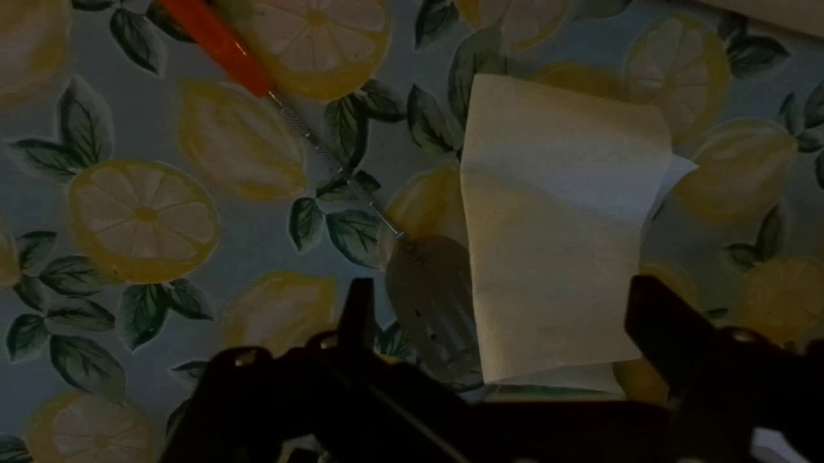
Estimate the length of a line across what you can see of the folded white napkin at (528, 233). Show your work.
Physical size: about 11.8 cm
Endpoints: (467, 225), (639, 249)
Size in pixels = sqrt((639 - 467)^2 + (249 - 225)^2) = 174 px
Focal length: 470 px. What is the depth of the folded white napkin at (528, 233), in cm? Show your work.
Distance from the camera = focal length * physical size / size in pixels = 470 * 11.8 / 174 = 31.9 cm
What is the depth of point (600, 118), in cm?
28.9
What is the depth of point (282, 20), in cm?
26.3
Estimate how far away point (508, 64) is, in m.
0.286
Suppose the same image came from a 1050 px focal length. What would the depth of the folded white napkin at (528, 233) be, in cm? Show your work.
Distance from the camera = focal length * physical size / size in pixels = 1050 * 11.8 / 174 = 71.2 cm
